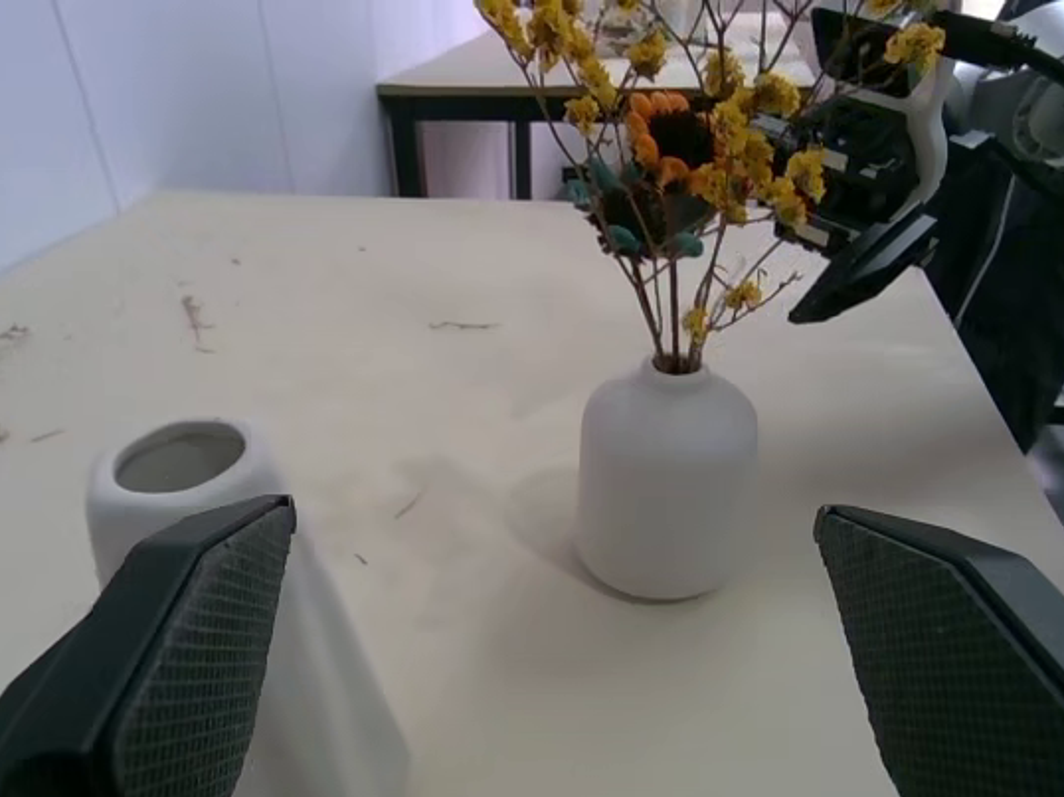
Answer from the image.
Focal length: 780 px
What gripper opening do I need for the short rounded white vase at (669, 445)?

That'd be about 66 millimeters.

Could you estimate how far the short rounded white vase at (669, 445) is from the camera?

I'd estimate 282 millimeters.

